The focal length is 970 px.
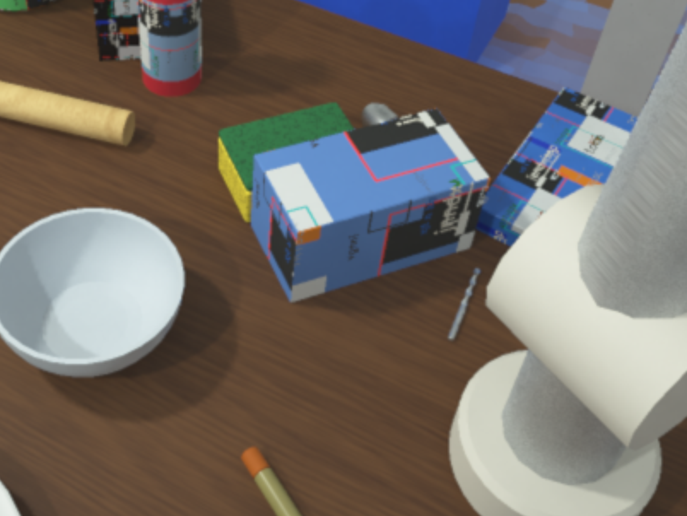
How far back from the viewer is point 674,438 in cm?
57.3

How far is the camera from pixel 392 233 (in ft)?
1.949

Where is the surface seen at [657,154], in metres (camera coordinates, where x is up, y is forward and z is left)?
(0.038, 0.364, -0.114)

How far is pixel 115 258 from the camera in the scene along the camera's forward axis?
592 millimetres

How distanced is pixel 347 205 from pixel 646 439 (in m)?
0.211

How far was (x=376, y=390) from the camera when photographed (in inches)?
22.50

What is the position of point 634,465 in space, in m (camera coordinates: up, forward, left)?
(-0.105, 0.519, -0.147)

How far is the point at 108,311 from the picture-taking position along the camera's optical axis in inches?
22.86

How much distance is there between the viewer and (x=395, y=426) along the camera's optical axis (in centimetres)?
55.8

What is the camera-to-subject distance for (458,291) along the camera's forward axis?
0.624 metres

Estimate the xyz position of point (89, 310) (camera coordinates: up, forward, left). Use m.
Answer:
(-0.032, 0.580, 0.153)

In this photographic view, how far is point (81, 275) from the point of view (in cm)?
59.1

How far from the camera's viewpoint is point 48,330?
56.7cm
